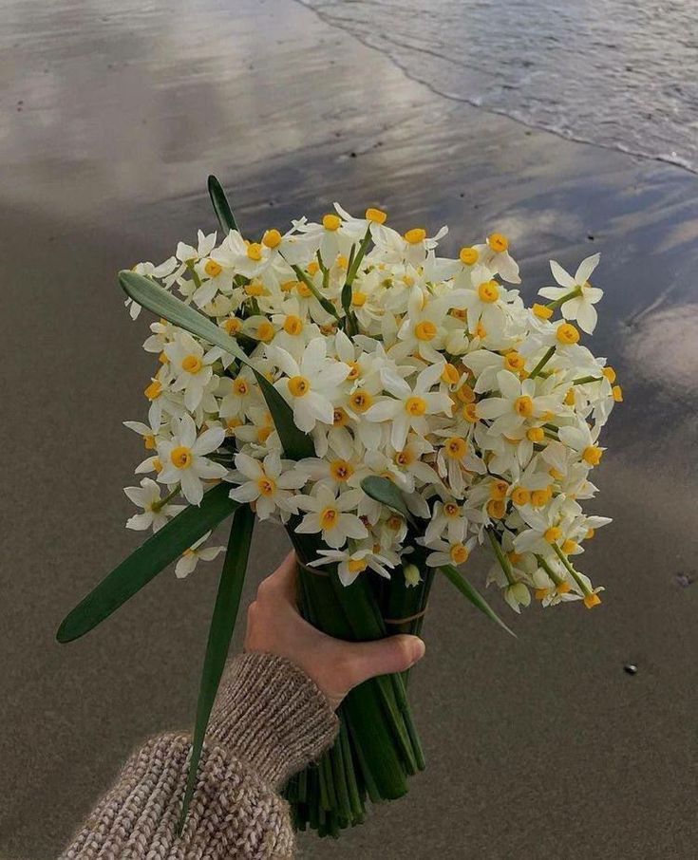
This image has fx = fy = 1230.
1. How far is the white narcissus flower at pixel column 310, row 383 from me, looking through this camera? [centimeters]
Approx. 64.6 centimeters.
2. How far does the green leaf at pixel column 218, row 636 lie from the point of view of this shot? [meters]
Approx. 0.721 meters.
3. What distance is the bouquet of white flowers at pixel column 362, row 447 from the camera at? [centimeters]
Approx. 65.9 centimeters.
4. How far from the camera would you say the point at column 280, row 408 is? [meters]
Approx. 0.654 meters.
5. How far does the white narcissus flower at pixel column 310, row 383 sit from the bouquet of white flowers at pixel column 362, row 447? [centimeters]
Approx. 4.6 centimeters.
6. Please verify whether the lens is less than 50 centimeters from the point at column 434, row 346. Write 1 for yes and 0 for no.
0
